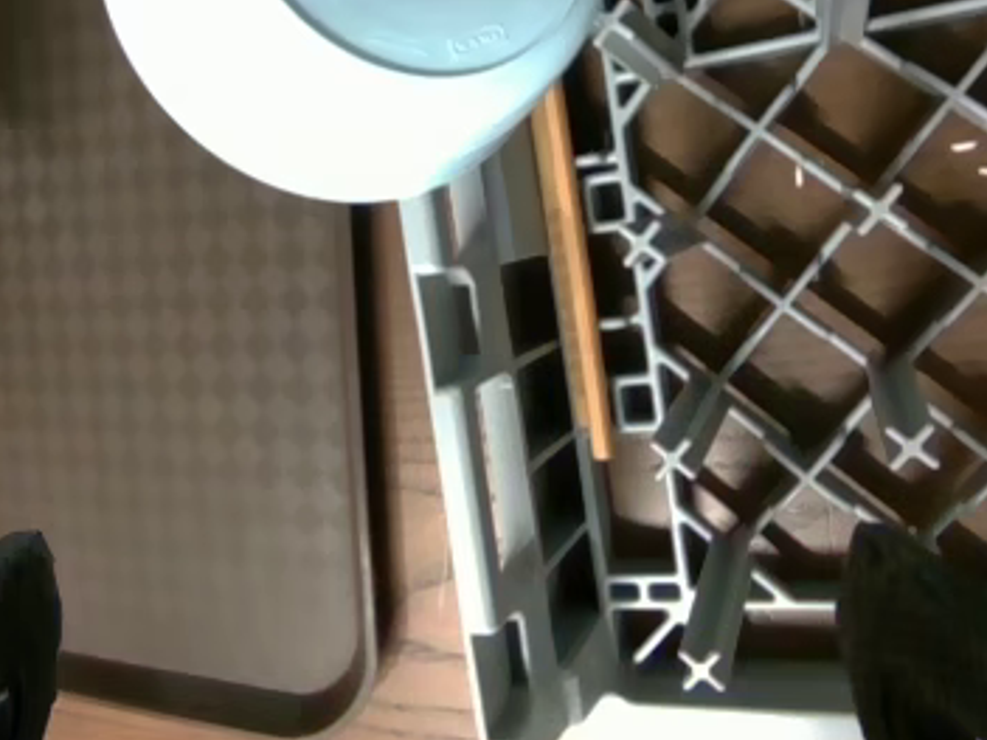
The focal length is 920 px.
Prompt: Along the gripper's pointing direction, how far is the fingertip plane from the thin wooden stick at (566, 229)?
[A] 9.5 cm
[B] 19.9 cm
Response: [B]

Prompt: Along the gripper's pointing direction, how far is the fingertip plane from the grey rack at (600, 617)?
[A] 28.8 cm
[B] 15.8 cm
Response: [B]

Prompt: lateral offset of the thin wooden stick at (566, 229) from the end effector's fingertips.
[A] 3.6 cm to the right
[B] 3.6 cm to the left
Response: [A]

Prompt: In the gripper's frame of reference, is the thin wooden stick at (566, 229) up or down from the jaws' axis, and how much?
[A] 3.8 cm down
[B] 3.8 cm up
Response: [A]

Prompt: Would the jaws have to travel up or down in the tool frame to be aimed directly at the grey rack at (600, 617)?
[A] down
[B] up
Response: [A]

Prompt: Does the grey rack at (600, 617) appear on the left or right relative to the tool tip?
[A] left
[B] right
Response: [B]

